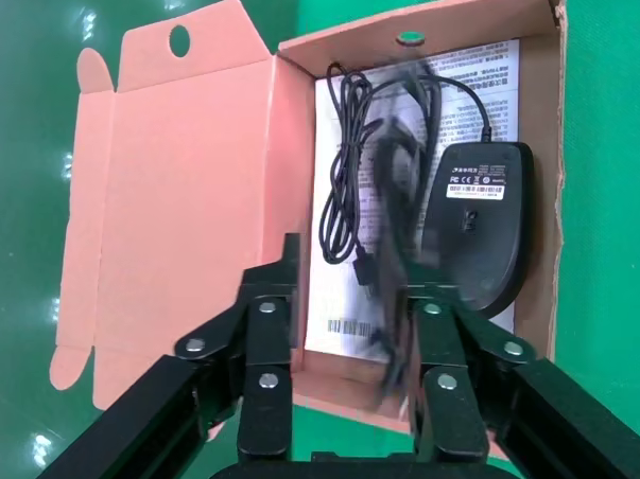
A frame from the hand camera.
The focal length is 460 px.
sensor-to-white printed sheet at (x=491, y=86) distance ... 0.260 m.
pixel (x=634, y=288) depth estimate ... 0.226 m.
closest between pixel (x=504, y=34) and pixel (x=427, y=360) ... Pixel (x=427, y=360).
